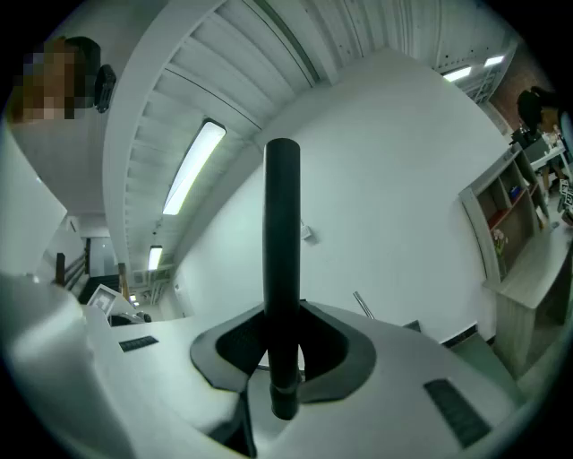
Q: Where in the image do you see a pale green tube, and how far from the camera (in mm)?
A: Not found
